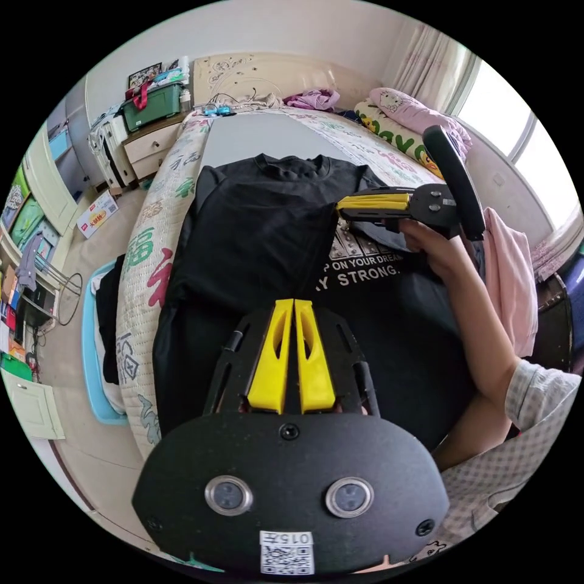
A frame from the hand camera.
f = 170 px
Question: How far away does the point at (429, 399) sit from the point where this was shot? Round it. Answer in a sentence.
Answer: That's 7 inches.

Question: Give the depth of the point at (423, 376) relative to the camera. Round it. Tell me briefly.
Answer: Around 8 inches.

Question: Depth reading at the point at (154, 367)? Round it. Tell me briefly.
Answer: About 6 inches.

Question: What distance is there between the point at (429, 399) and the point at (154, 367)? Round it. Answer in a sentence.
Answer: The distance is about 15 inches.

